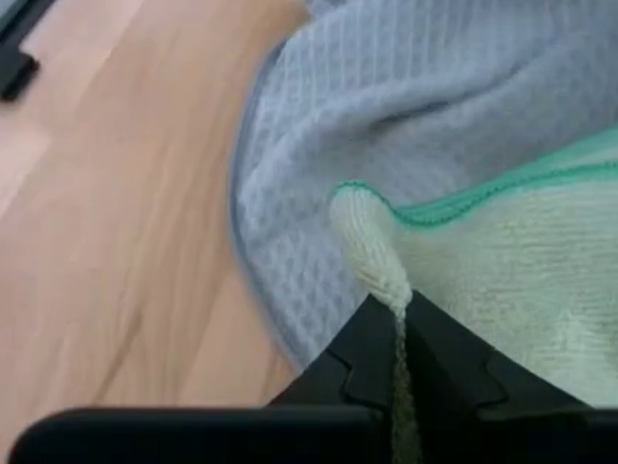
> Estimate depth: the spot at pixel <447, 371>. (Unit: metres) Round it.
Approximately 0.07 metres.
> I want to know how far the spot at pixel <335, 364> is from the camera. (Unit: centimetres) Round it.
It's about 7 centimetres away.
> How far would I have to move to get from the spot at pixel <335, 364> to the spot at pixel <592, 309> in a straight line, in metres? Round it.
Close to 0.08 metres.
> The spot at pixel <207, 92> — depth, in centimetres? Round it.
Looks like 21 centimetres.
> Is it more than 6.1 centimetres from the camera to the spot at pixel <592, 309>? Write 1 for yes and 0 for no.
1
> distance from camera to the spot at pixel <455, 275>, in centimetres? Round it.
12 centimetres.
